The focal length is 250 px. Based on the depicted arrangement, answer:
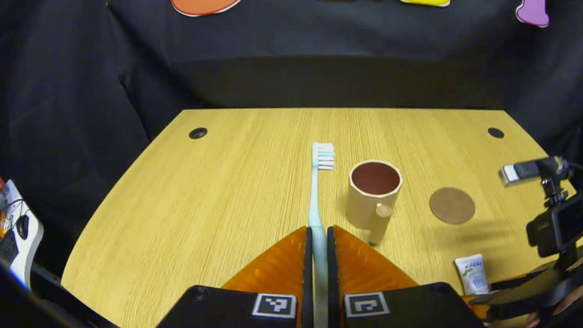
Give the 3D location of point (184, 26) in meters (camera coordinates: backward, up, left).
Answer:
(-0.539, 0.426, 0.326)

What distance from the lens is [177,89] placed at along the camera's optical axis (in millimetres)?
689

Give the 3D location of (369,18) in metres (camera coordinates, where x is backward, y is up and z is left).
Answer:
(-0.472, 0.407, -0.186)

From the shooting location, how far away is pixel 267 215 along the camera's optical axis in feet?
1.350

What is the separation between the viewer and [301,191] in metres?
0.452

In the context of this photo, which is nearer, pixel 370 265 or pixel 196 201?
pixel 370 265

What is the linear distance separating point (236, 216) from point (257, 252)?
0.088 m

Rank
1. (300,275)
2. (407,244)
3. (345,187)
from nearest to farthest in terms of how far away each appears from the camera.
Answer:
(300,275), (407,244), (345,187)

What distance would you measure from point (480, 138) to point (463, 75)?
0.214 m

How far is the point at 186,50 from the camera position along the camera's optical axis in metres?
0.585

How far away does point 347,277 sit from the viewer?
8.9cm

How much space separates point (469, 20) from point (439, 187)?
0.495m

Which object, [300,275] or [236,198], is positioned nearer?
[300,275]

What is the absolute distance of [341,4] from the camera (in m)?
0.460

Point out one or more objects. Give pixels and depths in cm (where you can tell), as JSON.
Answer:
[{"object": "round brown coaster", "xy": [453, 206], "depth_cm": 37.2}, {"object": "toothpaste", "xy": [472, 274], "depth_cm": 25.5}, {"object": "beige cup", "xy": [373, 196], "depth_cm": 30.4}, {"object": "wooden table", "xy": [203, 203], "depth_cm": 43.6}, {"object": "light blue toothbrush", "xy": [315, 207]}]

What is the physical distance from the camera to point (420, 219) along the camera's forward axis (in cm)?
35.8

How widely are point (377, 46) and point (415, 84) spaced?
166 millimetres

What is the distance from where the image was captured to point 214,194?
0.453 metres
